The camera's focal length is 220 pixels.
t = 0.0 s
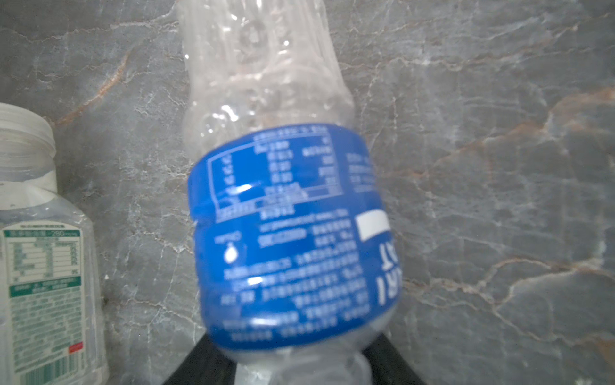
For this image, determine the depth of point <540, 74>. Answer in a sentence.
I'd say 9.6 centimeters.
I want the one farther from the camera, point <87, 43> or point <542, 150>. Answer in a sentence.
Point <87, 43> is deeper.
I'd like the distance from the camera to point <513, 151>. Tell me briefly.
Approximately 9.4 centimeters.
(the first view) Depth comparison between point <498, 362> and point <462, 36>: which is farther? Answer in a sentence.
Point <462, 36> is farther.
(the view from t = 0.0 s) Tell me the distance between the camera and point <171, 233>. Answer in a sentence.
Its depth is about 12.9 centimeters.
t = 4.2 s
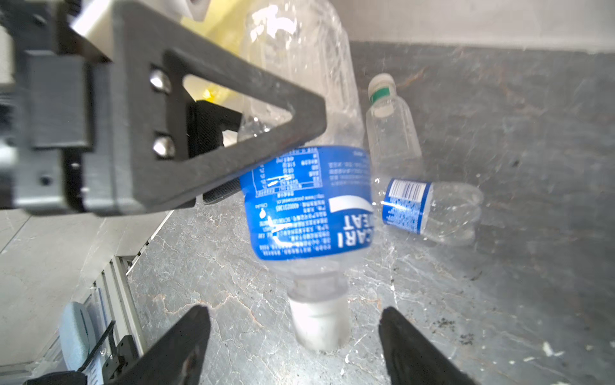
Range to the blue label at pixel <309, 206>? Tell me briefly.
Approximately 8.8 centimeters.
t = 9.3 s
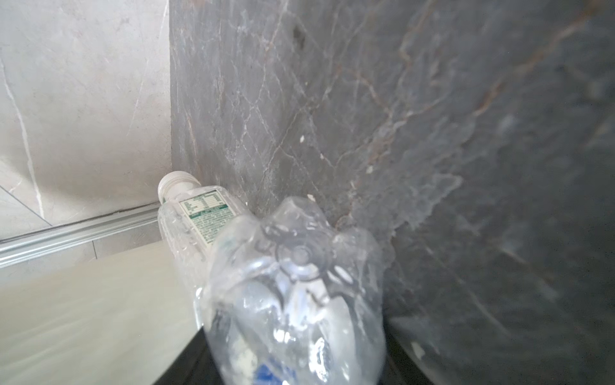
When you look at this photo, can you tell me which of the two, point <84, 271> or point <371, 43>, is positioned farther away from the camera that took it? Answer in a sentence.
That would be point <84, 271>.
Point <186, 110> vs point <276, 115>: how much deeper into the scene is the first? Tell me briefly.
Around 12.8 centimeters, I think.
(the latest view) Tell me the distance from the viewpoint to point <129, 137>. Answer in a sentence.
I'd say 34.4 centimeters.
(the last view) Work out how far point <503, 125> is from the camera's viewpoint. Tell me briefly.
Close to 4.8 centimeters.
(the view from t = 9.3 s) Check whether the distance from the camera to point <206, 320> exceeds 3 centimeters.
Yes.
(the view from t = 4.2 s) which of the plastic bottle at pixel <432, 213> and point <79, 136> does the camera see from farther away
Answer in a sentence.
The plastic bottle at pixel <432, 213> is further.
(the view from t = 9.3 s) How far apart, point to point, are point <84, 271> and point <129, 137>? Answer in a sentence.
That's roughly 20.5 centimeters.
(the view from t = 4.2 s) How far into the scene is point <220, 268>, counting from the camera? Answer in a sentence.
The depth is 38.4 centimeters.
